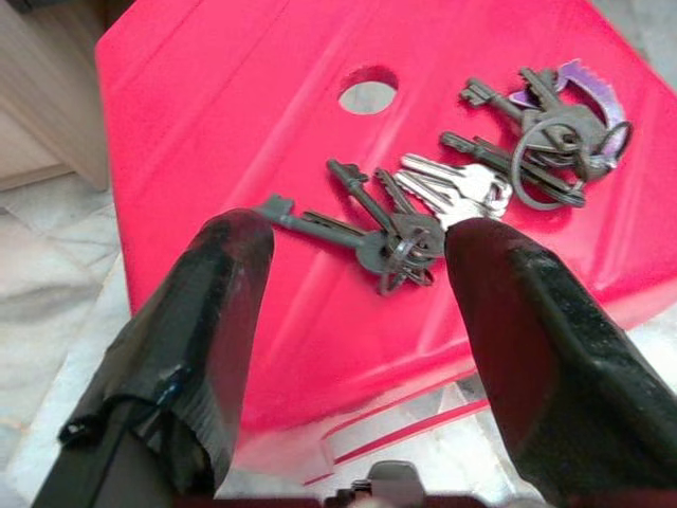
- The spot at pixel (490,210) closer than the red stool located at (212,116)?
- yes
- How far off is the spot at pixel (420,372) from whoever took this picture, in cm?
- It's roughly 14.7 cm from the lens.
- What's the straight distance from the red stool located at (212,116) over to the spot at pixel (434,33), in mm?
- Close to 116 mm.
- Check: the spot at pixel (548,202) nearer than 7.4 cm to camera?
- no
